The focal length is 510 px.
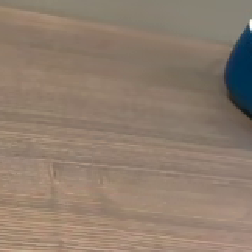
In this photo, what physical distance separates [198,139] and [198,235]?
0.124 meters

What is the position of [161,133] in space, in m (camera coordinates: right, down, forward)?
(0.029, 0.005, 0.476)

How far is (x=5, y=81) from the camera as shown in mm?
461

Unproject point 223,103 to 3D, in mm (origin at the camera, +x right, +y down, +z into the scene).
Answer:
(98, -25, 559)

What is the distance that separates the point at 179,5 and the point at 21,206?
1.306ft

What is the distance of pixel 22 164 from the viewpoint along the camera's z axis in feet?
1.244

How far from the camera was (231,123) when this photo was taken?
529 mm

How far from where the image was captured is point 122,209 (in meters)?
0.376

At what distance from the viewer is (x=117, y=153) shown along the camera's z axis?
0.430 meters

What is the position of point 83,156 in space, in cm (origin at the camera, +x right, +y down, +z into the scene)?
(-3.5, 2.4, 41.1)

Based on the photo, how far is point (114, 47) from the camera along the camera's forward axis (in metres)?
0.591

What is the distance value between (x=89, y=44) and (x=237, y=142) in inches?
7.62

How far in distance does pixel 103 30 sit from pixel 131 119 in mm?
185

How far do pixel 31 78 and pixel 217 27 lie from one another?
0.996ft

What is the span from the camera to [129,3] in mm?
640

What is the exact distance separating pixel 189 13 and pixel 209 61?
7.5cm

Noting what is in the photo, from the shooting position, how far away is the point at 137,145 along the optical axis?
1.469ft

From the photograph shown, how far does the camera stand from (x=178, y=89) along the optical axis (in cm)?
55.5

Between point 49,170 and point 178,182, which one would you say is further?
point 178,182
